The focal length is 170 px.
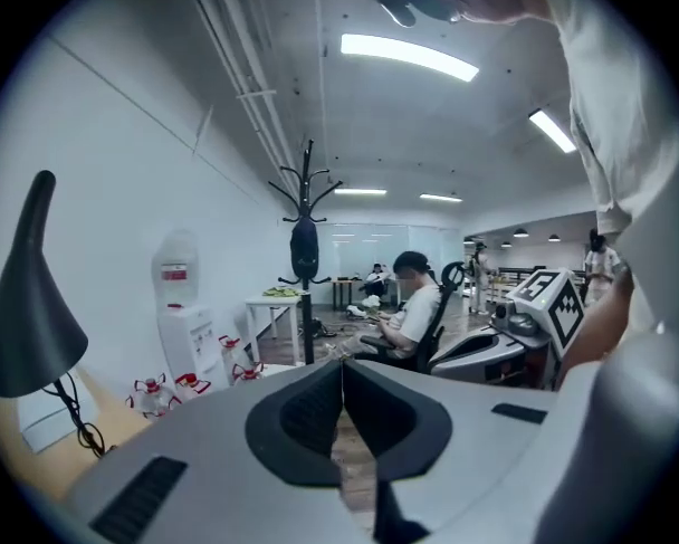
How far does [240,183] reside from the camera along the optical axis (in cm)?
189.5

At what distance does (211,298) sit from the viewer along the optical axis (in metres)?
1.39

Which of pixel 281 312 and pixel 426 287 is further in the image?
pixel 281 312

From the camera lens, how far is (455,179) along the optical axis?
162.92 inches

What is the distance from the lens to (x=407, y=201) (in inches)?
182.02

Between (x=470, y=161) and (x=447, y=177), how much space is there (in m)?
1.05

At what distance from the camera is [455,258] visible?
443.6cm

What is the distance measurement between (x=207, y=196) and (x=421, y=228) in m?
4.93

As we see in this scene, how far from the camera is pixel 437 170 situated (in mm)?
3788

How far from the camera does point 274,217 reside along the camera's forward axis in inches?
127.59

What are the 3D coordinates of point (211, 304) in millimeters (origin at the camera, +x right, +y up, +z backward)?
(-1233, -311, -1383)

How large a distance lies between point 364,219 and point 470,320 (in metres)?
3.73

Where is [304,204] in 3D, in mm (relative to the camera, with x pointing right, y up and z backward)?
(-178, 342, -816)

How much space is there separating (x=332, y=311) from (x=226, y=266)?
289.4cm

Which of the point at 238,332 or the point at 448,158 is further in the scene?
the point at 448,158

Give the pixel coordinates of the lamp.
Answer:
(32, 304)

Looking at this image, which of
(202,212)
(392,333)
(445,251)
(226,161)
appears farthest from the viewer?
(445,251)

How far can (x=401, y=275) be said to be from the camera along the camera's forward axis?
115.6 cm
